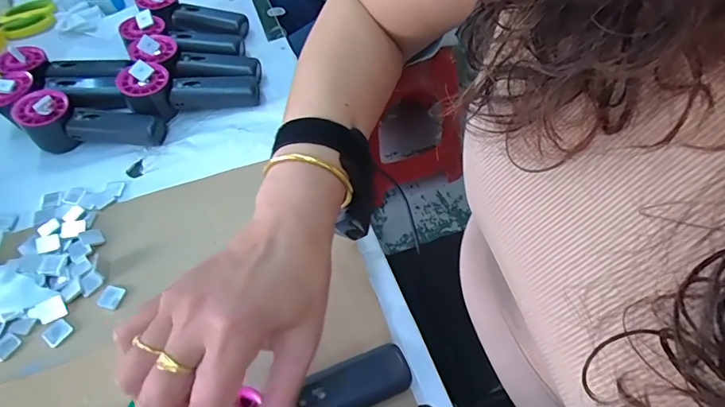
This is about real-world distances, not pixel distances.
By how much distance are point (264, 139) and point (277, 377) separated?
0.326m

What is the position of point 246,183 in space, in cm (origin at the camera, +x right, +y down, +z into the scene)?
(-12.7, -2.2, 49.0)

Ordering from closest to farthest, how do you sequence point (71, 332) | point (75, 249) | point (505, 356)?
point (505, 356), point (71, 332), point (75, 249)

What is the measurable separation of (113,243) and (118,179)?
9.0 cm

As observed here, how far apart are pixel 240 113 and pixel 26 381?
341 millimetres

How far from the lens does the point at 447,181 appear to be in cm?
137.8

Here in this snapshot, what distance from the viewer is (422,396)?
35.5cm

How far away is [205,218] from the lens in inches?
18.38

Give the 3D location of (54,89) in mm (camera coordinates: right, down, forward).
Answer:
(-374, -138, 542)

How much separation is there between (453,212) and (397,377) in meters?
1.014

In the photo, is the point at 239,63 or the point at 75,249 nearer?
the point at 75,249

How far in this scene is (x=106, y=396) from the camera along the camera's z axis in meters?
0.370

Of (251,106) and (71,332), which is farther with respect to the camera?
(251,106)

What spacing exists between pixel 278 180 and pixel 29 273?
306 mm

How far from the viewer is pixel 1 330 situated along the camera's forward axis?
15.75 inches

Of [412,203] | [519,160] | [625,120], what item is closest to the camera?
[625,120]

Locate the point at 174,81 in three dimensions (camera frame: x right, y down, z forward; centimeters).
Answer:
(-22.8, -14.8, 54.1)

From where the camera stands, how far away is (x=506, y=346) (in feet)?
1.145

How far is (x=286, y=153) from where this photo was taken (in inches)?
11.88

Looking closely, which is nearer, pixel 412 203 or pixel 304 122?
pixel 304 122

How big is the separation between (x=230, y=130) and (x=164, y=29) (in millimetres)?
189

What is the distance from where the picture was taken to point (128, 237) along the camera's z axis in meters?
0.458

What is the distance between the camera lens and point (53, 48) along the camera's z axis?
66.1 cm
